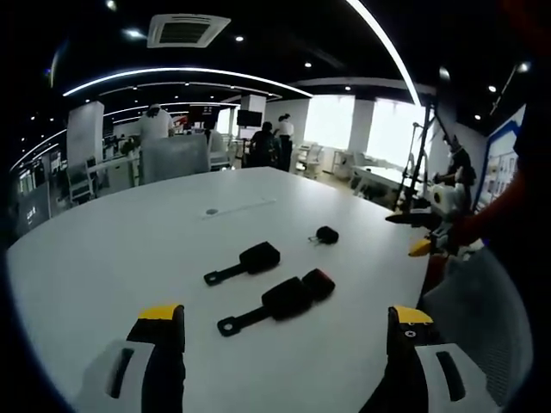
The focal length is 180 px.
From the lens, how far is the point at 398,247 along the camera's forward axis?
0.468 m

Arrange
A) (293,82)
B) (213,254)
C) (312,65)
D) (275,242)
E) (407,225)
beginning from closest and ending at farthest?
(213,254)
(275,242)
(407,225)
(312,65)
(293,82)

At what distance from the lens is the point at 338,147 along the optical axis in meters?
4.732

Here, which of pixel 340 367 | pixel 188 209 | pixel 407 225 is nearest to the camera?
pixel 340 367

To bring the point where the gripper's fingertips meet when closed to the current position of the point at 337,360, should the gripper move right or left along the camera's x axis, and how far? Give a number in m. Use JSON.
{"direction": "right", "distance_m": 0.070}

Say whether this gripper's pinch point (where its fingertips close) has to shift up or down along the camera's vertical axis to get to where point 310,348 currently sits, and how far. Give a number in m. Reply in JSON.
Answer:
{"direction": "down", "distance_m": 0.118}

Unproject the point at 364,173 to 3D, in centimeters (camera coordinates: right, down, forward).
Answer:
(109.2, -64.3, 224.7)

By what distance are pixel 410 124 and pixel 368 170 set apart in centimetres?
283.0

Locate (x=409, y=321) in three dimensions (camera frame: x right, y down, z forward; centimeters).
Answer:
(6.8, 5.5, 7.1)

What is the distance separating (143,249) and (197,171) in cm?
79.2

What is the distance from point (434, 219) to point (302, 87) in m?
6.372

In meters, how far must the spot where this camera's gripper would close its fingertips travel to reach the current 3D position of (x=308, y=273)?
0.219

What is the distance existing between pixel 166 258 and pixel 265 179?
0.717 m

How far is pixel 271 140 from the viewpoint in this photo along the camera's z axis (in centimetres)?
278.4

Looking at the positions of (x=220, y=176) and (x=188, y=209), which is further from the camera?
(x=220, y=176)

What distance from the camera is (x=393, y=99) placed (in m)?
3.284

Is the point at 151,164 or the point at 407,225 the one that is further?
the point at 151,164

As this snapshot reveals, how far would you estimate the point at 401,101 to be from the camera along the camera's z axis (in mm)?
3161

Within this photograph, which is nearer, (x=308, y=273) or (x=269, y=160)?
(x=308, y=273)

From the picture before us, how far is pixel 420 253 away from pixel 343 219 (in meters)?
0.339

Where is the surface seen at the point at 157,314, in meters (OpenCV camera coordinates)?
(-0.070, 0.052, 0.073)

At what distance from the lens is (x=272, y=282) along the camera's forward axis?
1.042 feet

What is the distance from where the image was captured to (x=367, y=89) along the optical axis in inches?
144.25

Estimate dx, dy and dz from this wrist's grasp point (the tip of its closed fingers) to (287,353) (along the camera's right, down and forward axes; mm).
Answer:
(1, 119, 82)

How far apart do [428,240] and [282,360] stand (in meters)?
0.327

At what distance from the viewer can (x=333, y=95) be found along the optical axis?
4.374 metres

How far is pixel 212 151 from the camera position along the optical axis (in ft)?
7.991
